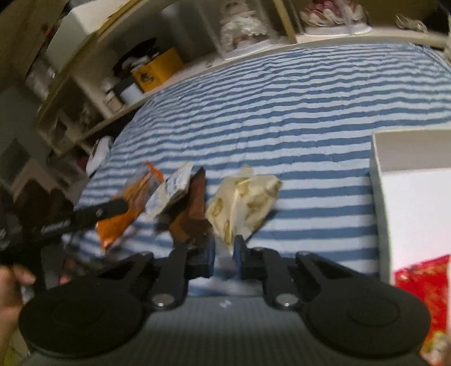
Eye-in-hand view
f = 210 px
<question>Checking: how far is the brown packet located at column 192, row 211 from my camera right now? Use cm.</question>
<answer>20.5 cm</answer>
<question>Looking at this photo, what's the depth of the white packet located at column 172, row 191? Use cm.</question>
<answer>20.7 cm</answer>
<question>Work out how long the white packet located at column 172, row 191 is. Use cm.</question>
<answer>7.3 cm</answer>
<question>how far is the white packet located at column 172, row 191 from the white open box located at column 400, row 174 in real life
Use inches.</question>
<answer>9.2 in</answer>
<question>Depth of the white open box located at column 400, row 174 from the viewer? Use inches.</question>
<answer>6.1 in</answer>
